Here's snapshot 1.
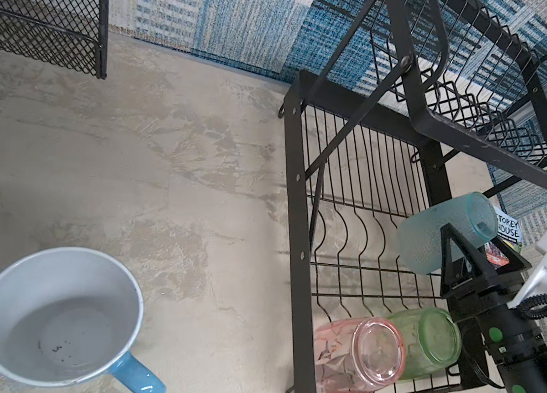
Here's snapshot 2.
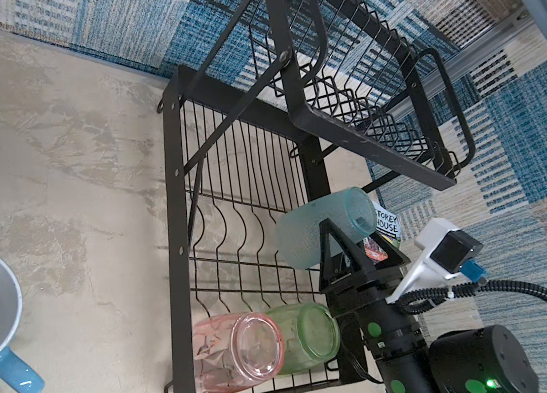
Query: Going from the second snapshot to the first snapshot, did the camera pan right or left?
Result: Left.
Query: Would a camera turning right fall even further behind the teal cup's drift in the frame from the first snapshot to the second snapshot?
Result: Yes.
